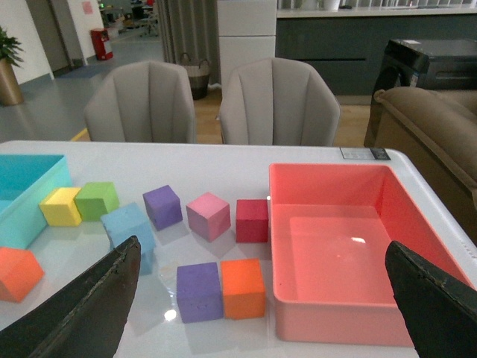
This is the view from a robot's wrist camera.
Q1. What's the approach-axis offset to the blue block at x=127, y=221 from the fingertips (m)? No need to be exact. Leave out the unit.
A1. 0.31

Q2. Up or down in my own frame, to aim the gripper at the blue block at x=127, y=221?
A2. down

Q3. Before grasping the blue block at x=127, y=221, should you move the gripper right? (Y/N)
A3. N

